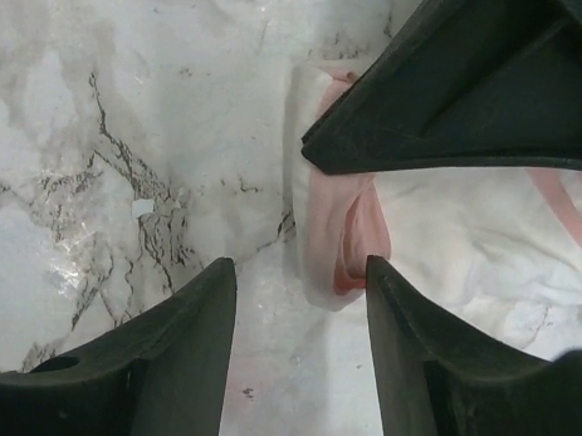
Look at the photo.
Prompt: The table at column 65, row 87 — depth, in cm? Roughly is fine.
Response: 15 centimetres

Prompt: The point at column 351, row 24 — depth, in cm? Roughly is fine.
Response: 16 centimetres

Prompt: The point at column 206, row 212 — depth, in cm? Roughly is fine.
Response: 17 centimetres

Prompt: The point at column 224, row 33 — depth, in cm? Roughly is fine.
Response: 16 centimetres

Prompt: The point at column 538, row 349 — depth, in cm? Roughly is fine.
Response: 21 centimetres

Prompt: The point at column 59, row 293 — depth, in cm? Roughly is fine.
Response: 17 centimetres

